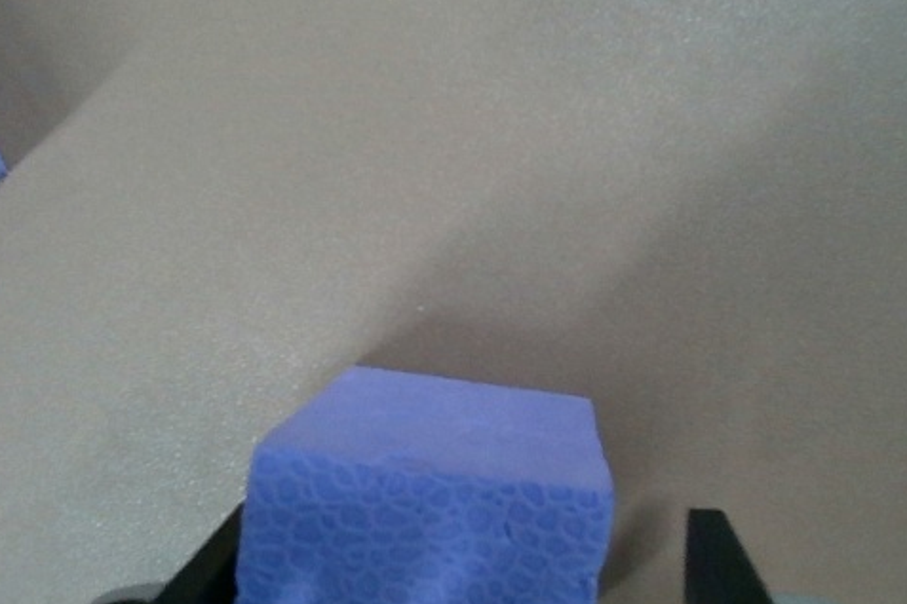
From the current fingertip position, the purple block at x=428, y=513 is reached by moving zero inches left, one inch up and two inches back.
